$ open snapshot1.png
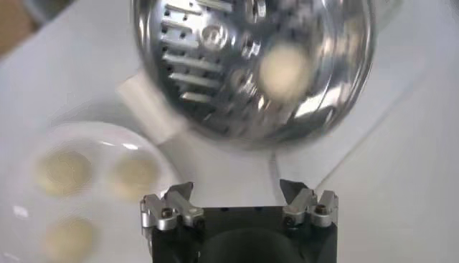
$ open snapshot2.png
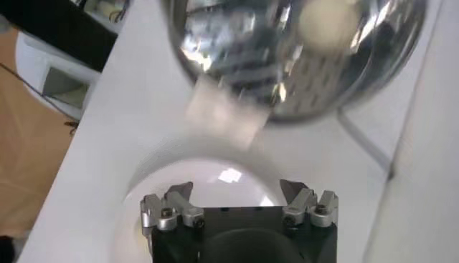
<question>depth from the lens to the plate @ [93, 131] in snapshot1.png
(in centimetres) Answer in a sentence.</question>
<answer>From the lens, the plate @ [93, 131] in snapshot1.png is about 41.9 centimeters away.</answer>
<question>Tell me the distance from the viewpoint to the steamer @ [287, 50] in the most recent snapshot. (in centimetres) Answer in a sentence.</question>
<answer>The steamer @ [287, 50] in the most recent snapshot is at a depth of 30.7 centimeters.</answer>
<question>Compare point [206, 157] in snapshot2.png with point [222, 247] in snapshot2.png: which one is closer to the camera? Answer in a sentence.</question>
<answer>Of point [206, 157] in snapshot2.png and point [222, 247] in snapshot2.png, the one in front from the camera's view is point [222, 247] in snapshot2.png.</answer>
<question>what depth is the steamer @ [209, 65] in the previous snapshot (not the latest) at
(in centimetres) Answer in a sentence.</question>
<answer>The steamer @ [209, 65] in the previous snapshot (not the latest) has a depth from the camera of 32.2 centimeters.</answer>
